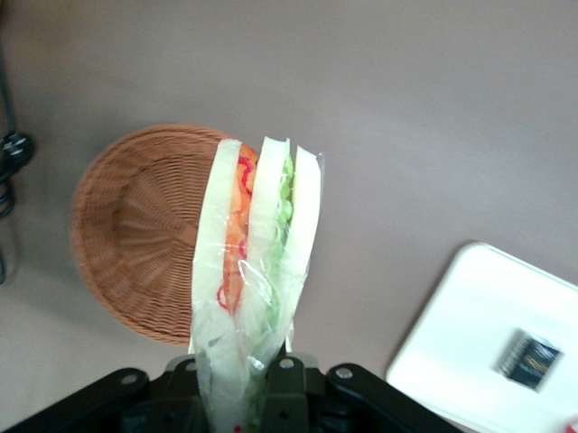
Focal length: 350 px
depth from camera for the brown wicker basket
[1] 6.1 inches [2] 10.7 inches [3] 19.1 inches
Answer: 3
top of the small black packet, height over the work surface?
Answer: 0.8 inches
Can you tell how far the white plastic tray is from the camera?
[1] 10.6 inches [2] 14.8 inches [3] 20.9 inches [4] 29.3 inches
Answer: 3
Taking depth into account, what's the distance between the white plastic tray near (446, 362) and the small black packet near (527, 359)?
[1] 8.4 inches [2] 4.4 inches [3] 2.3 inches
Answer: 2
